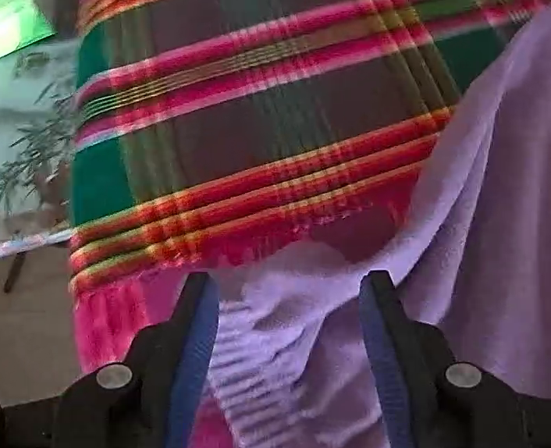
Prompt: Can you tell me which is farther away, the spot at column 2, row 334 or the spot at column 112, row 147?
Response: The spot at column 2, row 334

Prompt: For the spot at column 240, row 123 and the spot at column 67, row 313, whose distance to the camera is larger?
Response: The spot at column 67, row 313

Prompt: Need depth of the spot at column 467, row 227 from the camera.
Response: 180 millimetres

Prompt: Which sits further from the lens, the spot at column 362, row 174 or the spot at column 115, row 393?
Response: The spot at column 362, row 174

